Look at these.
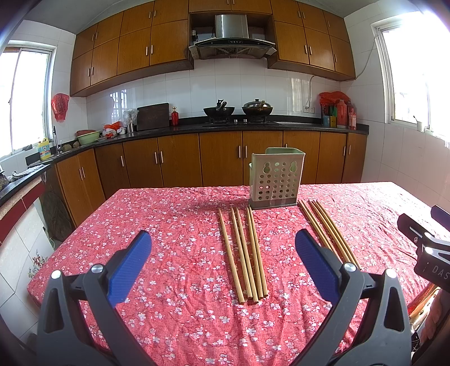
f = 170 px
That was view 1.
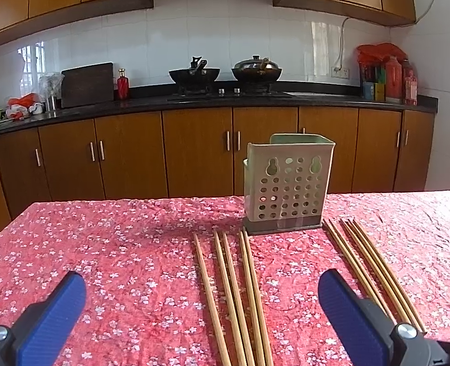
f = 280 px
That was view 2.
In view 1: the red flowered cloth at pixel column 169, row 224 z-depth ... 0.38 metres
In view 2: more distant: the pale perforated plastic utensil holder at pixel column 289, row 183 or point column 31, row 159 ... Point column 31, row 159
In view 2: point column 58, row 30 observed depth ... 1.66 metres
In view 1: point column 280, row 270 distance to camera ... 0.25 metres
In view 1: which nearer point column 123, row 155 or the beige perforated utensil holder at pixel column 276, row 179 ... The beige perforated utensil holder at pixel column 276, row 179
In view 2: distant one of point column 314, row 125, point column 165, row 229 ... Point column 314, row 125
